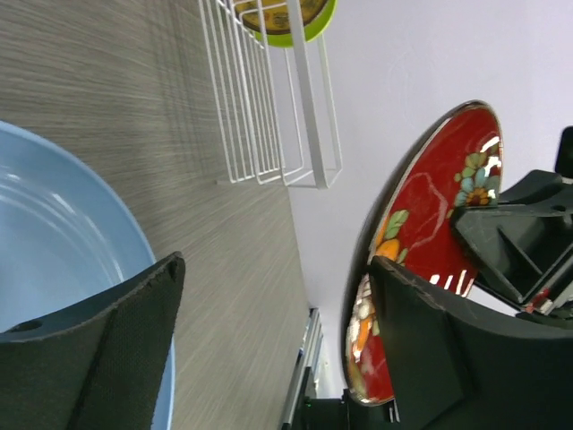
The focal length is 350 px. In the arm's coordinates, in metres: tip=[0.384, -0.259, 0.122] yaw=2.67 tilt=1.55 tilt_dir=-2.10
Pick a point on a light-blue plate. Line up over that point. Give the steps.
Light-blue plate: at (68, 228)
Where the gripper would land: (279, 259)
Gap right in the picture ≈ -0.028 m
Gap up in the picture ≈ 0.016 m
Picture right, in the arm's axes = (cos(yaw), sin(yaw)) = (cos(2.67), sin(2.67)) = (-0.891, 0.454)
Picture up, in the arm's axes = (-sin(yaw), cos(yaw)) = (-0.454, -0.891)
Move = gap right · picture right + gap up · picture up = -0.028 · (-0.891, 0.454) + 0.016 · (-0.454, -0.891) = (0.018, -0.027) m
New position = tip + move = (0.384, -0.259) + (0.018, -0.027) = (0.402, -0.286) m
Distance to move = √(0.018² + (-0.027)²) = 0.032 m
Already lined up (within 0.02 m)? 0.032 ≥ 0.02, so no
